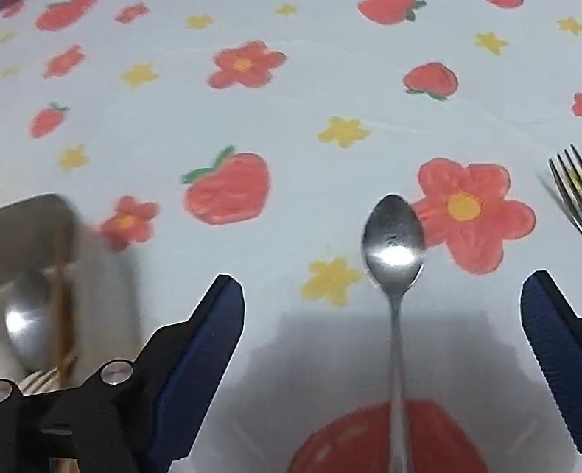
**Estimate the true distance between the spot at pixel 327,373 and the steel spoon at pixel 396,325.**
~36 mm

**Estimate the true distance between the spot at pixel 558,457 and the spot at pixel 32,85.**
~447 mm

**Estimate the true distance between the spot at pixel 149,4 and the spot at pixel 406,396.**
~397 mm

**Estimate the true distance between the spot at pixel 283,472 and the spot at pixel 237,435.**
~24 mm

